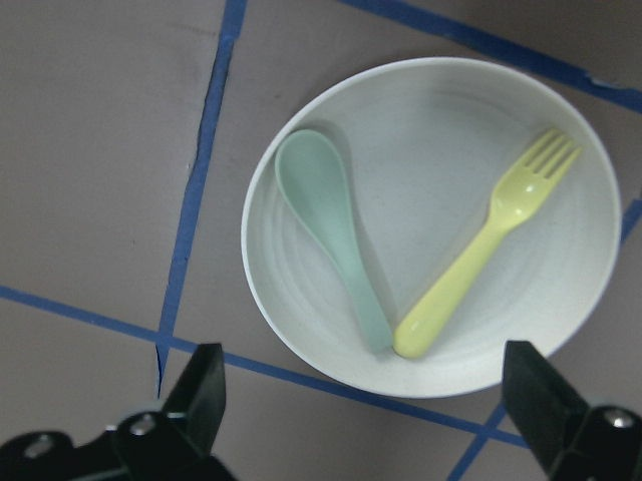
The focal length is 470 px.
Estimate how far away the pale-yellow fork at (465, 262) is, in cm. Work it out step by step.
Actual size ≈ 15.7 cm
Endpoints: (396, 351), (564, 135)
Size in the image = √((564 - 396)² + (351 - 135)²) = 274 px
Distance from the camera = focal length × actual size / size in the image = 470 × 15.7 / 274 = 26.9 cm
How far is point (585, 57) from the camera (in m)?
0.23
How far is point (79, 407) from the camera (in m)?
0.35
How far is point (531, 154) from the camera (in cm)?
24.3
